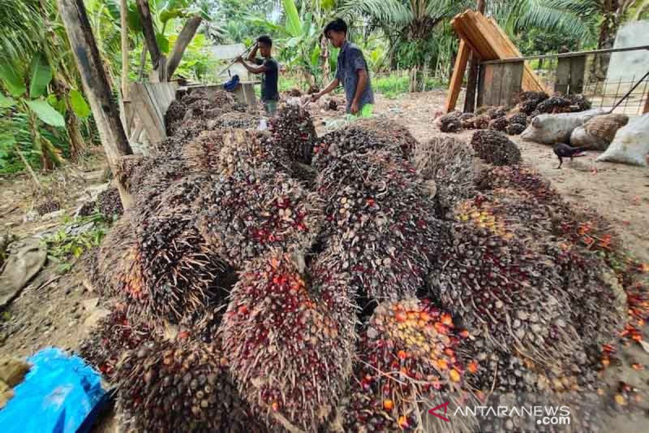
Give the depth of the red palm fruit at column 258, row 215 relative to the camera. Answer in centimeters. 129.1 centimeters
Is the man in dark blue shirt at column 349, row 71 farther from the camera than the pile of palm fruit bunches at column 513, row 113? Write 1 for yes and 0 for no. 0
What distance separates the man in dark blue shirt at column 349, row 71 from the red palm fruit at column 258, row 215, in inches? 99.3 inches
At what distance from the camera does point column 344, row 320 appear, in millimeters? 1259 millimeters
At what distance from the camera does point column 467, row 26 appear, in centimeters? 493.3 centimeters
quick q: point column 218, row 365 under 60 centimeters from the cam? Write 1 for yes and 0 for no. 0
